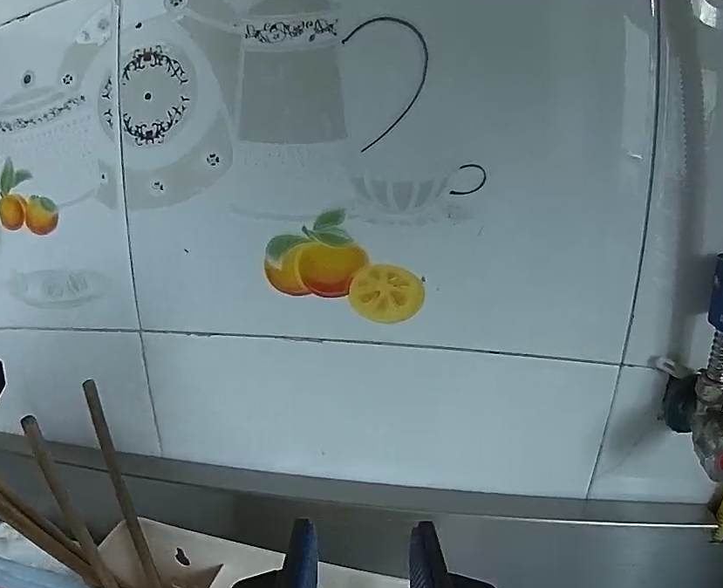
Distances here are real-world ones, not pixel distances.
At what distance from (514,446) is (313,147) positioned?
0.235 meters

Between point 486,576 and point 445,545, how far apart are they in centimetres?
4.5

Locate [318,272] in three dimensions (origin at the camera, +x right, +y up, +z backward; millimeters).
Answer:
(-26, 13, -333)

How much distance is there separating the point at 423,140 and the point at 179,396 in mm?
247

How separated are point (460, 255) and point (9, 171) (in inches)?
13.20

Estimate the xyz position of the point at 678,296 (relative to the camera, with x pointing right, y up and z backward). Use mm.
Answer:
(199, 7, -299)

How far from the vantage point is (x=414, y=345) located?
0.339 metres

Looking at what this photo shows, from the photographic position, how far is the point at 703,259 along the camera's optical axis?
0.951 ft

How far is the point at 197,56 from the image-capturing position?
303mm

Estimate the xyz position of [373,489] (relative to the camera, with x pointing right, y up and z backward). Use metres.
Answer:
(0.009, -0.139, -0.366)

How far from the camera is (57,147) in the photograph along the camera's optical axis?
332mm

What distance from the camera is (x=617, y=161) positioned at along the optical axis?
0.936ft

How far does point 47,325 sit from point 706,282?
477mm

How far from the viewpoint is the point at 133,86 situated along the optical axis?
31.3 centimetres

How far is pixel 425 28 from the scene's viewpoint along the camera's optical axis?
28.2 cm

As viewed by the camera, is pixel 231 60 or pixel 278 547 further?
pixel 278 547

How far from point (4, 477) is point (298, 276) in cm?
35.4

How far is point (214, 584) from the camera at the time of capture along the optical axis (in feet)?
0.845

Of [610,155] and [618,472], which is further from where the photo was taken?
[618,472]

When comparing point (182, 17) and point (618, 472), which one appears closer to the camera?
point (182, 17)

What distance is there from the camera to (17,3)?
30.1cm

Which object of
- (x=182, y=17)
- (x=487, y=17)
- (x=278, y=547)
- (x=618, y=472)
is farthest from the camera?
(x=278, y=547)

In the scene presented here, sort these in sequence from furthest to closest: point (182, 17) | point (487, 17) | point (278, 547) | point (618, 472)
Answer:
1. point (278, 547)
2. point (618, 472)
3. point (182, 17)
4. point (487, 17)
